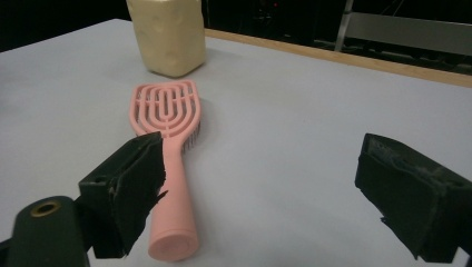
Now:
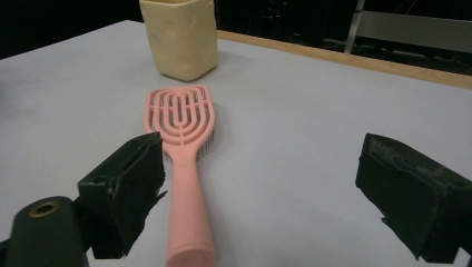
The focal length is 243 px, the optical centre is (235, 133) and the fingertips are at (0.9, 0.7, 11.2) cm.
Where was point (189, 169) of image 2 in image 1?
[174, 160]
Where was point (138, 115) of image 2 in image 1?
[125, 111]
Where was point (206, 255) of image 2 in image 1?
[189, 241]
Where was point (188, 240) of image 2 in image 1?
[171, 227]
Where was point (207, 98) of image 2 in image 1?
[193, 92]
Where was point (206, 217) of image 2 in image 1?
[190, 206]
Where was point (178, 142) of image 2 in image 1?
[164, 135]
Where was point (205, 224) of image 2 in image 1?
[188, 212]
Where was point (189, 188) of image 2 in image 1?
[174, 178]
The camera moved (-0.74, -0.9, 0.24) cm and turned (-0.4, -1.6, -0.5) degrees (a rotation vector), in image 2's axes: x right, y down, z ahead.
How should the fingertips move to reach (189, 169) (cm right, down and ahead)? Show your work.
In image 1: (174, 160)
Lens distortion: small
Corrected for the turn = (174, 160) rotated by (0.4, 1.6, 0.5) degrees = (181, 158)
Disparity in y = 158 - 169 = -11 px
Pixels from centre = 158 - 133 = 25 px
Depth = (focal length · move down - pixels from centre · move ahead) / disparity = (243 · (-0.9) - 25 · 0.24) / (-11) = (-218.7 - 6) / (-11) = -224.7 / (-11) = 20.4 cm
Right of the camera = (x - centre x) · depth / focal length = (189 - 235) · 20.4 / 243 = -3.9 cm
Down from the camera = (y - centre y) · depth / focal length = (169 - 133) · 20.4 / 243 = 3.0 cm
Offset = (right, down, depth) - fingertips = (-3.9, 3.0, 20.4) - (0.9, 0.7, 11.2) = (-4.8, 2.3, 9.2) cm
Between the fingers? no
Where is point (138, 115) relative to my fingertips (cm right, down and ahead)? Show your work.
In image 1: (125, 111)
Lens distortion: small
Corrected for the turn = (125, 111) rotated by (0.4, 1.6, 0.5) degrees = (133, 109)
Disparity in y = 109 - 115 = -6 px, too small to triangulate
Estimated depth ≈ 31.1 cm
Right of the camera = (x - centre x) · depth / focal length = (138 - 235) · 31.1 / 243 = -12.4 cm
Down from the camera = (y - centre y) · depth / focal length = (115 - 133) · 31.1 / 243 = -2.3 cm
Offset = (right, down, depth) - fingertips = (-12.4, -2.3, 31.1) - (0.9, 0.7, 11.2) = (-13.3, -3.0, 19.9) cm
Between the fingers? no
